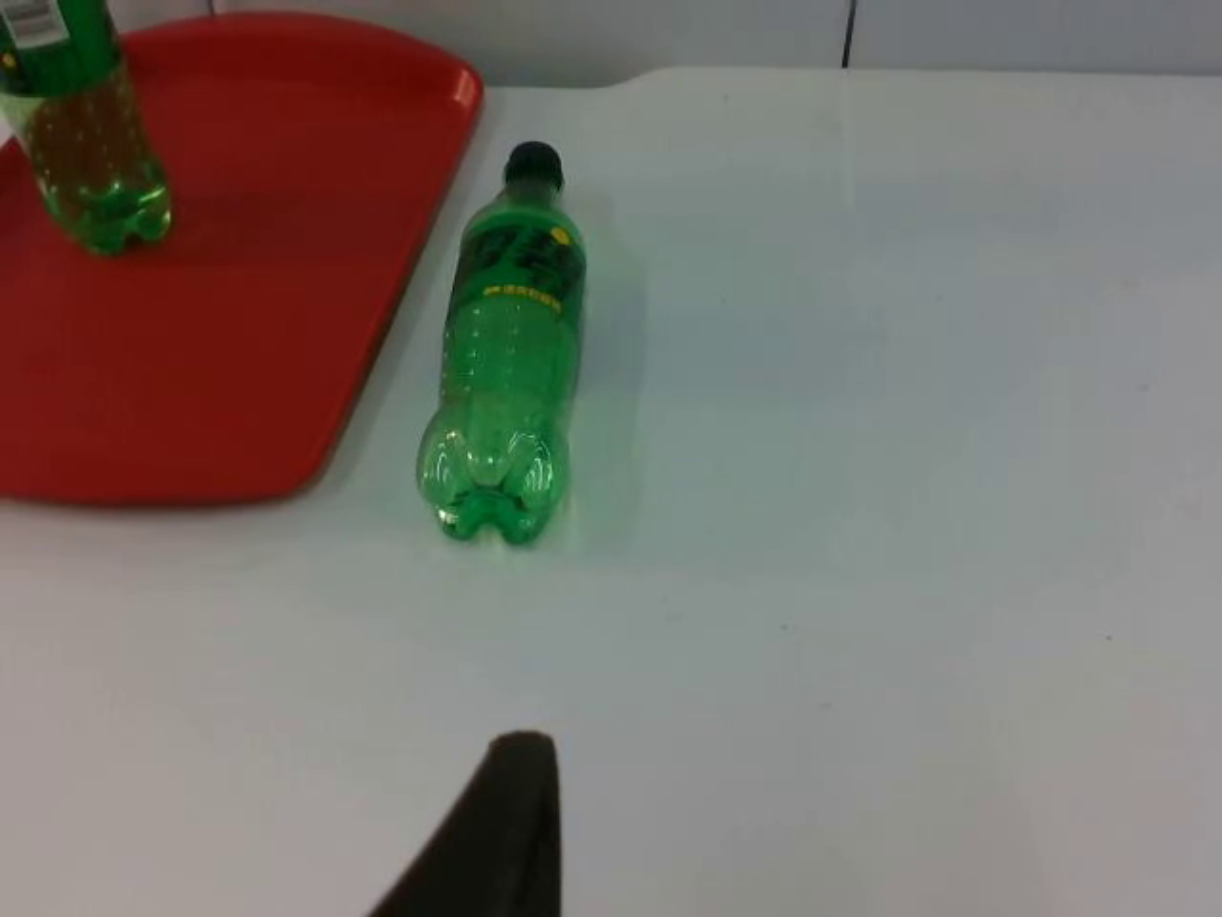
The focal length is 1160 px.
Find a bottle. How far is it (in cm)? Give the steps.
Position in the image: (493, 449)
Edge pixels: (444, 336), (580, 348)
Size in pixels = √((580 - 444)² + (348 - 336)²) = 137 px
Actual size ≈ 6.0 cm
Distance from the camera = focal length · actual size / size in pixels = 1160 · 6.0 / 137 = 50.8 cm
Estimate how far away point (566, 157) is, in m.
0.673
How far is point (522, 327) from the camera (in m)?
0.501
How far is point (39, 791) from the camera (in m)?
0.423
